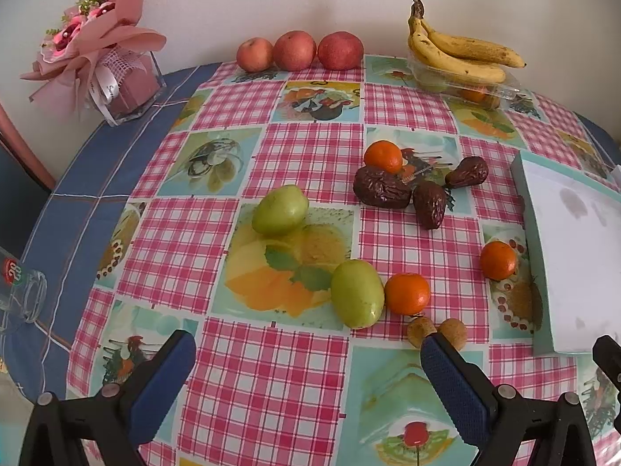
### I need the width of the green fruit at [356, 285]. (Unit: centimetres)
3.8 centimetres.

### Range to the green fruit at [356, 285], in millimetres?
185 millimetres.

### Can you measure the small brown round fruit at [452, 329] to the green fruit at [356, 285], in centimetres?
8.3 centimetres.

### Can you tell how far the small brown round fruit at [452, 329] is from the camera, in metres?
0.177 metres.

